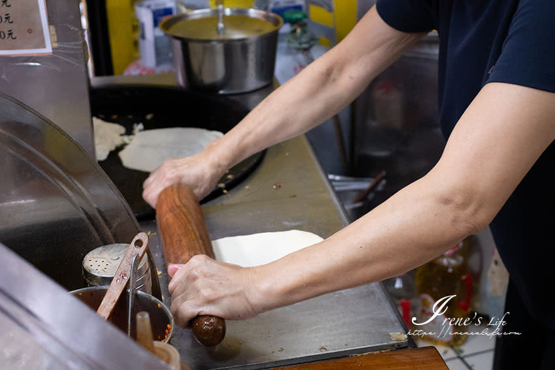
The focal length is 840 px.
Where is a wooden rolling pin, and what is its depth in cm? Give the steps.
Location: (187, 245)
Edges: (172, 185), (212, 344)
Span in pixels = √((212 - 172)² + (344 - 185)²) = 164 px
Actual span ≈ 28.4 cm
Depth = focal length × actual span / span in pixels = 840 × 28.4 / 164 = 145.5 cm
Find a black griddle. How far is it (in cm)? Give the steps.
Location: (160, 118)
Edges: (92, 114), (264, 151)
Span in pixels = √((264 - 92)² + (151 - 114)²) = 176 px
Actual span ≈ 43.6 cm
Depth = focal length × actual span / span in pixels = 840 × 43.6 / 176 = 208.1 cm
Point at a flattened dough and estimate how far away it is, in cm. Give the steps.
Location: (262, 246)
Edges: (215, 253), (322, 239)
Span in pixels = √((322 - 215)² + (253 - 239)²) = 108 px
Actual span ≈ 20.1 cm
Depth = focal length × actual span / span in pixels = 840 × 20.1 / 108 = 156.3 cm
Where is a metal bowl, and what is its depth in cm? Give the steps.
Location: (224, 55)
Edges: (172, 52), (275, 55)
Span in pixels = √((275 - 172)² + (55 - 52)²) = 103 px
Actual span ≈ 26.4 cm
Depth = focal length × actual span / span in pixels = 840 × 26.4 / 103 = 215.3 cm
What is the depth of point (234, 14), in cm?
226.5
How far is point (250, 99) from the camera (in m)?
2.184
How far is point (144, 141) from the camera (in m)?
1.951
